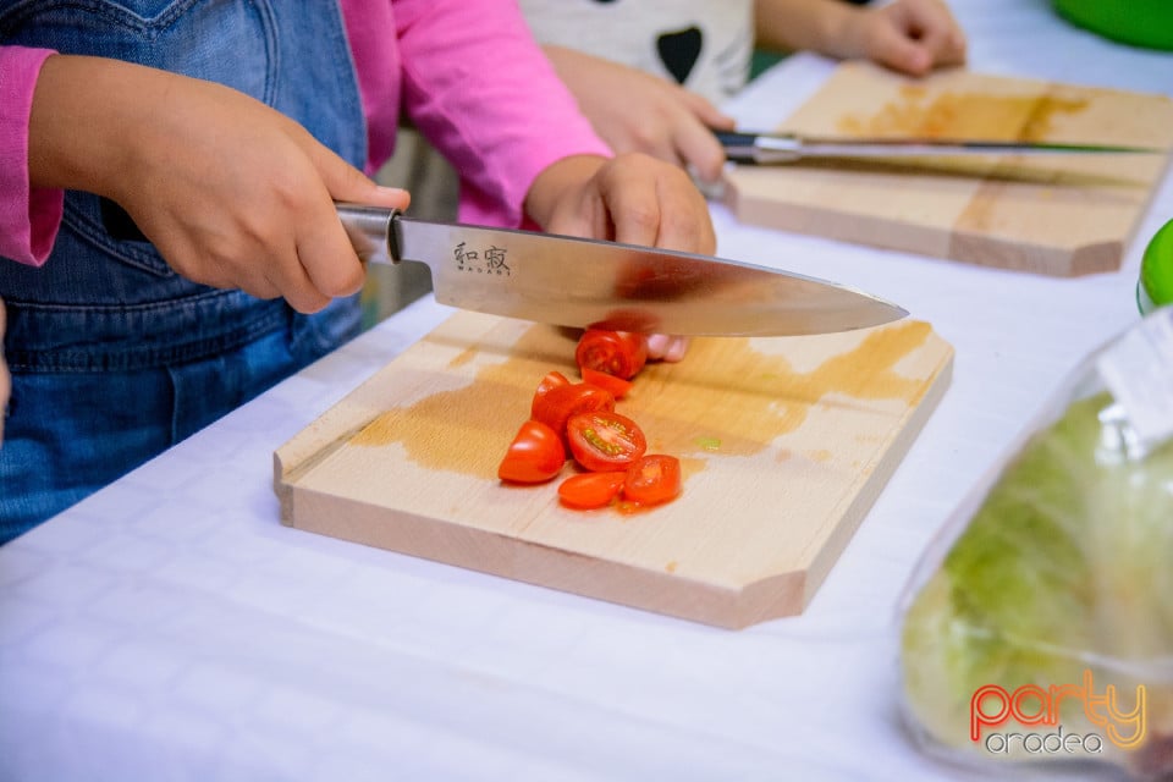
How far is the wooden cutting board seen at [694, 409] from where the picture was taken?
77.5 centimeters
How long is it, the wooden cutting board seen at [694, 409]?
26.0 centimeters
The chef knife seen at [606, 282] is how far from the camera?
77.3 centimeters
